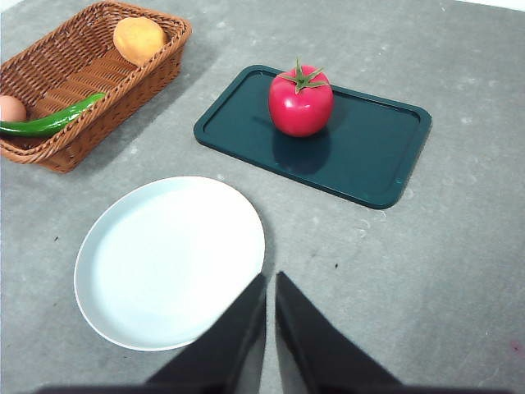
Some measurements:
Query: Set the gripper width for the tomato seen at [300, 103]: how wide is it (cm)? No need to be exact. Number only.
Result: 7
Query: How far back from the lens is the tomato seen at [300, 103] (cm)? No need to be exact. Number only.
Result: 41
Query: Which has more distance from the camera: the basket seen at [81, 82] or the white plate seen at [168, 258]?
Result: basket
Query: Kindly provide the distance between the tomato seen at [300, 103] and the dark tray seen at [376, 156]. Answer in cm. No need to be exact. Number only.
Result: 11
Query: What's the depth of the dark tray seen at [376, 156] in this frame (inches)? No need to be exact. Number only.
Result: 17
